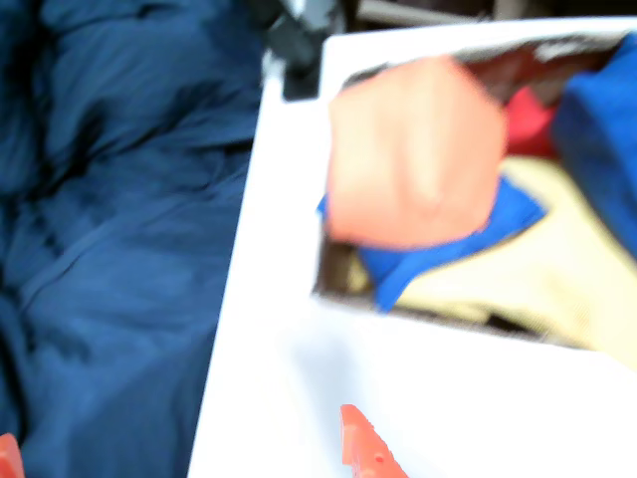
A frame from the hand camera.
Are the camera and point (405, 195) separated by more than 23 cm?
No
Please report the distance between the lens and point (605, 127).
11.5 cm
Measure point (605, 127) to point (563, 300), straight line.
6.9 cm
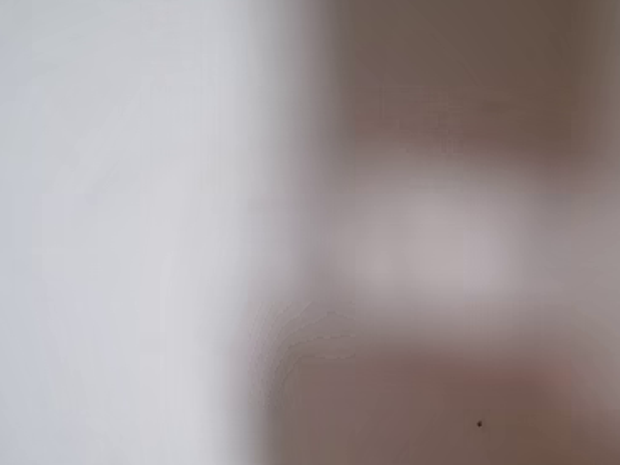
Are the camera and point (174, 229) separated by more than 8 cm?
Yes
Please report the distance between the lens and point (182, 58).
10.6 cm
Measure point (507, 256) to point (182, 58), straight line.
6.5 cm
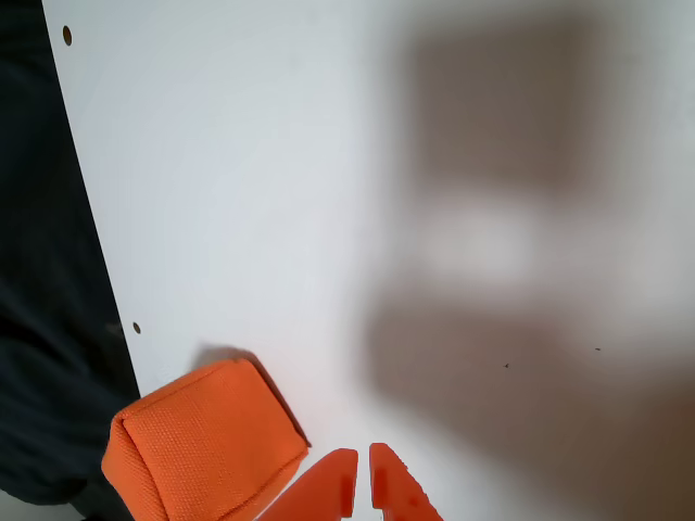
Are the camera and point (494, 435) separated by more than 20 cm?
No
Please report the distance between the lens and point (331, 391).
14.5 cm
Measure point (149, 367) to point (383, 370), straight line.
17.4 cm
